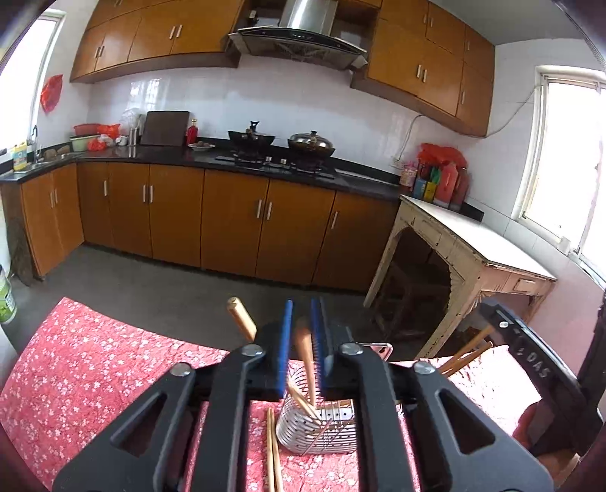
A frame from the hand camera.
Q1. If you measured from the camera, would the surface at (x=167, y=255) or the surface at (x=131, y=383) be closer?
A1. the surface at (x=131, y=383)

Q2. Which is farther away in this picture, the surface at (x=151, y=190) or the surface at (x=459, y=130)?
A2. the surface at (x=459, y=130)

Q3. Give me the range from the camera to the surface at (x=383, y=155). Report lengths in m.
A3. approx. 1.70 m

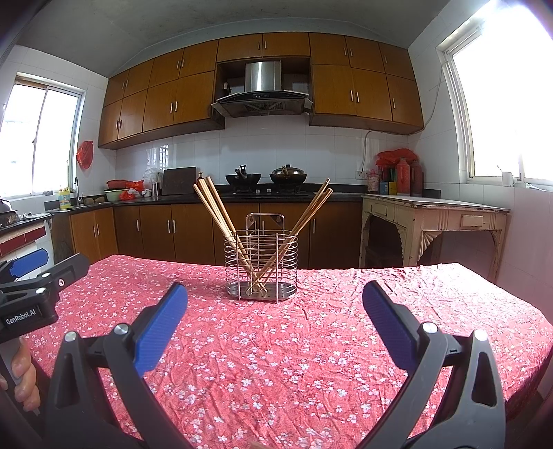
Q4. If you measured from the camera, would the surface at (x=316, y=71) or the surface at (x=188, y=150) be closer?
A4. the surface at (x=316, y=71)

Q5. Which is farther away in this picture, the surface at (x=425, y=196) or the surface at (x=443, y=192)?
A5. the surface at (x=425, y=196)

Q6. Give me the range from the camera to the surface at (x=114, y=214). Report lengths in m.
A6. approx. 1.66 m

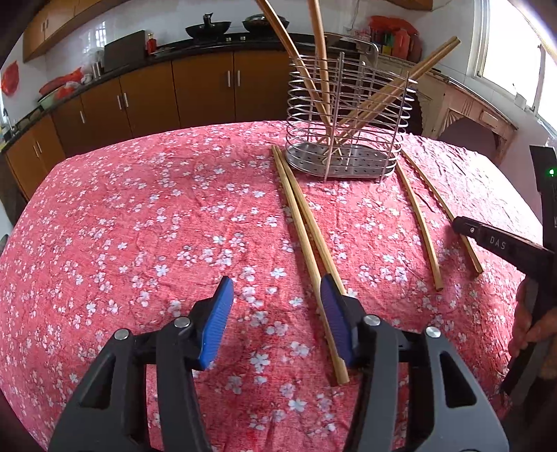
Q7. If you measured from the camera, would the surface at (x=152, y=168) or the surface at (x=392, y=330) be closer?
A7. the surface at (x=392, y=330)

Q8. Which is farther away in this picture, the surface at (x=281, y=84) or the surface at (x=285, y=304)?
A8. the surface at (x=281, y=84)

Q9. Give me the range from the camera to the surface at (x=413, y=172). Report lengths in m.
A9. approx. 0.26 m

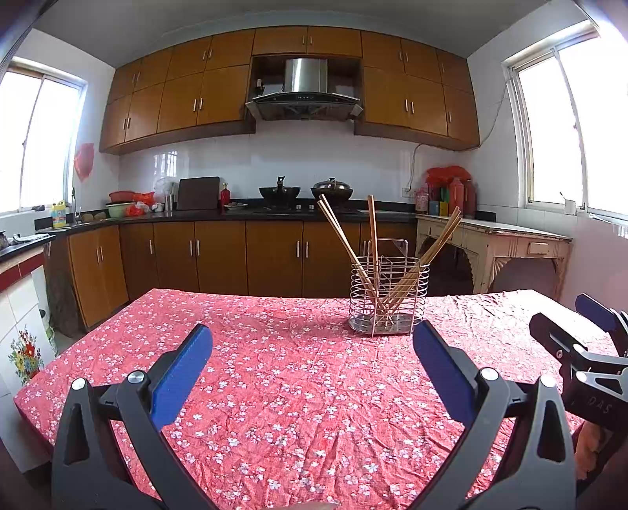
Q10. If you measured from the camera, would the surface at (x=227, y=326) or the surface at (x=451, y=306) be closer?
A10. the surface at (x=227, y=326)

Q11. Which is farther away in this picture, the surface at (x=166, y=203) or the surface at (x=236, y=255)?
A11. the surface at (x=166, y=203)

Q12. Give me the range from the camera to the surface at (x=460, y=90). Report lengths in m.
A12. approx. 1.49 m

